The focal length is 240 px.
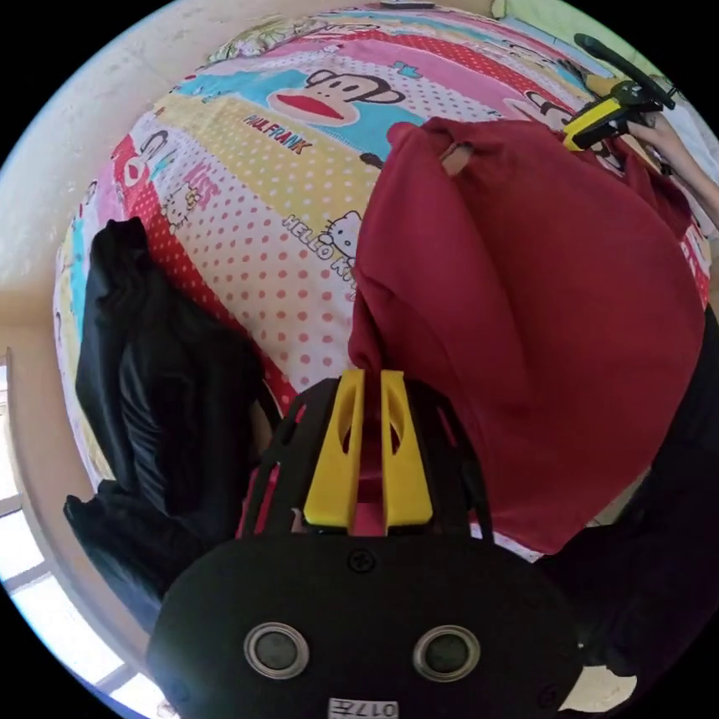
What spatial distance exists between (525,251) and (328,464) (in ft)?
0.682

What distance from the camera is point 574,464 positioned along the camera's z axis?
0.135m

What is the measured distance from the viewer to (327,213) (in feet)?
0.599

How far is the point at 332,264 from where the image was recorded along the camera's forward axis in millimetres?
180

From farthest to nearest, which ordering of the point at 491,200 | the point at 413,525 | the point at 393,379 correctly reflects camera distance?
the point at 491,200 > the point at 393,379 > the point at 413,525

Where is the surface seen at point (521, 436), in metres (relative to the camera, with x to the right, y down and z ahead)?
(0.119, 0.055, 0.142)

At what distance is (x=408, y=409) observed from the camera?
0.096m

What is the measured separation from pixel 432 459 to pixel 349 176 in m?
0.233

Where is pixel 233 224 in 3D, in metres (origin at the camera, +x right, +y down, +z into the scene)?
(-0.127, -0.137, 0.199)

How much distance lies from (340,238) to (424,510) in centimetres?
19.1

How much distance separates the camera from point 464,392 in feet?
0.495

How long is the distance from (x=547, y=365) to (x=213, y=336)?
0.238 meters

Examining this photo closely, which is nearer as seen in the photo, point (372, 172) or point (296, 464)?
point (296, 464)

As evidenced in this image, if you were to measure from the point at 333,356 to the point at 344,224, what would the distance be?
11.0 centimetres

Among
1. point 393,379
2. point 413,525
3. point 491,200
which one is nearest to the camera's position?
point 413,525

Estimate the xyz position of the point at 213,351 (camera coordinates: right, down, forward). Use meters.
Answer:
(-0.091, -0.006, 0.132)

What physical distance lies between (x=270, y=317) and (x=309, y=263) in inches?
2.15

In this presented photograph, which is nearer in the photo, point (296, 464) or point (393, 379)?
point (296, 464)

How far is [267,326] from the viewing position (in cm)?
19.1

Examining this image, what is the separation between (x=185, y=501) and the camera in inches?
5.37

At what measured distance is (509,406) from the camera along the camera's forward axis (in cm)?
14.4

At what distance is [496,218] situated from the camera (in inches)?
6.28

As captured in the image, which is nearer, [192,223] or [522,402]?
[522,402]
